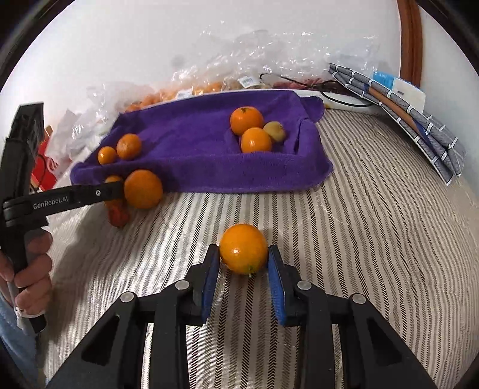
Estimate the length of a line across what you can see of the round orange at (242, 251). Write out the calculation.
Actual size ≈ 3.3 cm
Edge pixels: (238, 274), (248, 224)
Apparent size = √((248 − 238)² + (274 − 224)²) = 51 px
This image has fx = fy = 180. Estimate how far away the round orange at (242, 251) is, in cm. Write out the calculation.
Distance = focal length × actual size / apparent size = 180 × 3.3 / 51 = 11.6 cm
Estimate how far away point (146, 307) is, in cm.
6.5
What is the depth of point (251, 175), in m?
0.15
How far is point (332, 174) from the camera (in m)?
0.17
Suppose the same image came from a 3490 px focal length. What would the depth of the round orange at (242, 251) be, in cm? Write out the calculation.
Distance = focal length × actual size / apparent size = 3490 × 3.3 / 51 = 225.8 cm
